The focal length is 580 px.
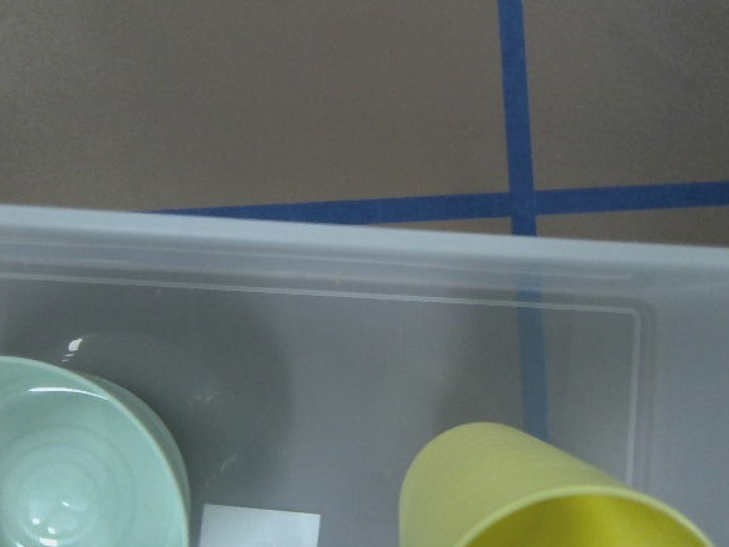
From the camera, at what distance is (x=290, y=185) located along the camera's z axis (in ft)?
0.732

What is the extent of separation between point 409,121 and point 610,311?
4.27 inches

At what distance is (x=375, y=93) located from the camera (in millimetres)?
225

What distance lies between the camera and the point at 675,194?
23.0 centimetres

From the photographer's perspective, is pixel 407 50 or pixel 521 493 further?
pixel 407 50

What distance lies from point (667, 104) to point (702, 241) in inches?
2.24

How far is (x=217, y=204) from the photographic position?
222 mm

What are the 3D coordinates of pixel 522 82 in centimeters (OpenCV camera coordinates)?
(6.3, -7.6, 22.8)

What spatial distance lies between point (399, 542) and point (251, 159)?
15.8cm

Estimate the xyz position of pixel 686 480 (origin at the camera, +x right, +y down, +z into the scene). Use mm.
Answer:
(117, 76, 208)

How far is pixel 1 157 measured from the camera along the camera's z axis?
0.717 ft

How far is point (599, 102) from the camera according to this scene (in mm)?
229

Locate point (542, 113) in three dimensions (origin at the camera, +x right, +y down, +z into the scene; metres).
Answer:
(0.071, -0.064, 0.228)

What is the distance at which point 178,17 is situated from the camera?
0.223 m

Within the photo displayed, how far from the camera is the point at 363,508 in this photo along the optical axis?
0.721ft

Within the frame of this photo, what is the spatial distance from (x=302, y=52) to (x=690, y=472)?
8.38 inches

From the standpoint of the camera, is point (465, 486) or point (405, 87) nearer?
point (465, 486)

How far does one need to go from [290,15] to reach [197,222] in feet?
0.442

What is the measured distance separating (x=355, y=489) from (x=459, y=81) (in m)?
0.164

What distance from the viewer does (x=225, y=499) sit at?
0.218m
